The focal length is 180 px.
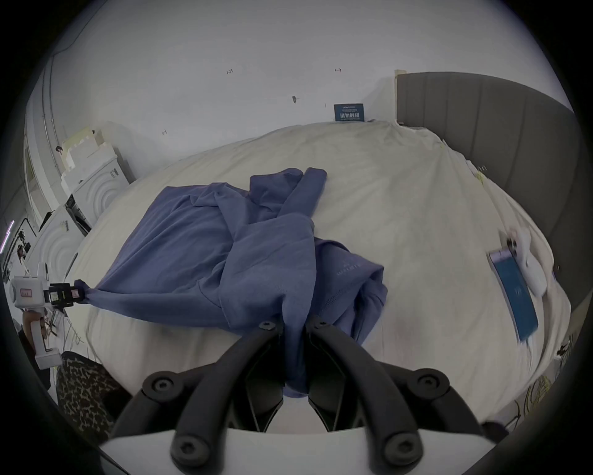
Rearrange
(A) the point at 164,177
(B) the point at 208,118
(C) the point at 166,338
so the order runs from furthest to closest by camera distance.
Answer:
(B) the point at 208,118
(A) the point at 164,177
(C) the point at 166,338

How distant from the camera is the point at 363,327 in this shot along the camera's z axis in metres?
0.135

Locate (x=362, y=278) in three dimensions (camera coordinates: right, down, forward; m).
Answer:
(0.055, 0.034, 0.139)

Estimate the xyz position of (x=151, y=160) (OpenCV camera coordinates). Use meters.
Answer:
(-1.249, -0.666, 1.065)

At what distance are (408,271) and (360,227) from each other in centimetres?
9.3

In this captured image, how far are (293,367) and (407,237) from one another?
218 mm

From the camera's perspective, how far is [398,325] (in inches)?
5.77

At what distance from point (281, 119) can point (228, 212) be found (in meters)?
0.940

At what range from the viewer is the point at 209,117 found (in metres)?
0.880

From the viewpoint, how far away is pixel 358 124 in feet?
2.331

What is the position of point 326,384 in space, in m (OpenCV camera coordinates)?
(0.014, 0.069, 0.064)

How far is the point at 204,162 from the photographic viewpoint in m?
0.699

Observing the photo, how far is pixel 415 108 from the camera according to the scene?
0.512m

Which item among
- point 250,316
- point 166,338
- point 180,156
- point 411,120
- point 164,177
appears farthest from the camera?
point 180,156

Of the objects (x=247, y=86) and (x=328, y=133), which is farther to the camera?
(x=247, y=86)

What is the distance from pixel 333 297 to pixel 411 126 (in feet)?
2.924

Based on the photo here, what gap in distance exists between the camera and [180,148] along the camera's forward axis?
3.342ft

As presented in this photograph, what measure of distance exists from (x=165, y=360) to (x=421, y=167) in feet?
1.925

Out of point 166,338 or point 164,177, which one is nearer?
point 166,338

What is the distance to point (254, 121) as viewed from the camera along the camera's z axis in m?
0.912

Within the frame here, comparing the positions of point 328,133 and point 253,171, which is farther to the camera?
point 328,133

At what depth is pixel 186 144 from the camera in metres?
1.005

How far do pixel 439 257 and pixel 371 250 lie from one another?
9.9cm
